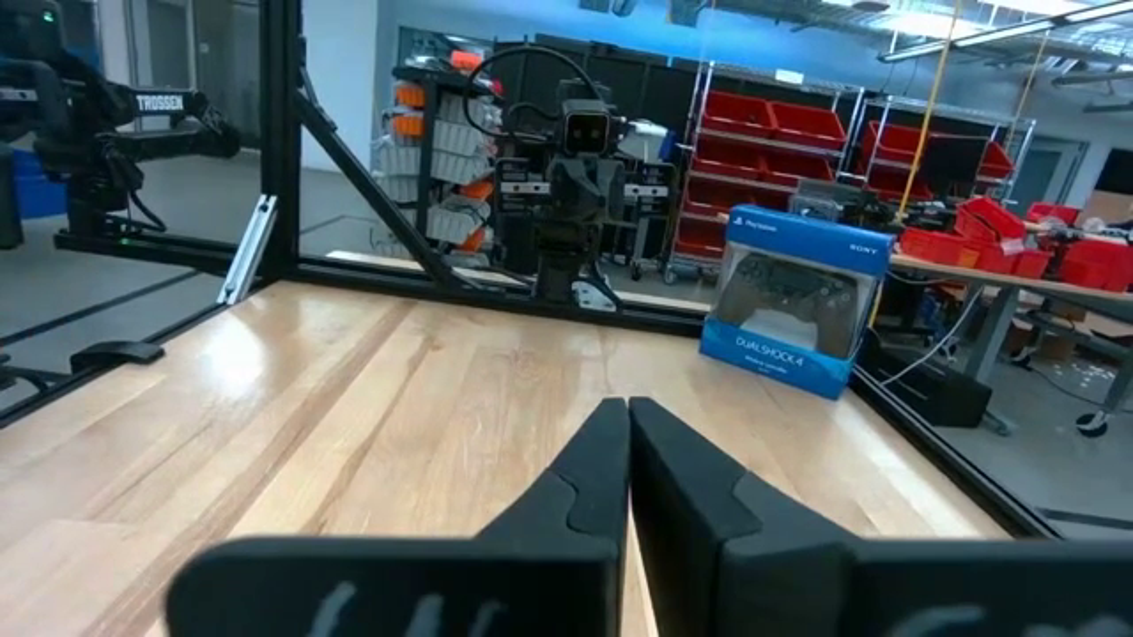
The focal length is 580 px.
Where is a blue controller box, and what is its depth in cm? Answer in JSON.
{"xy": [804, 268], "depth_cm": 61.7}
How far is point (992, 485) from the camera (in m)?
0.455
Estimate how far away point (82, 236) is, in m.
0.701
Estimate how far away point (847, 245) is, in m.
0.582
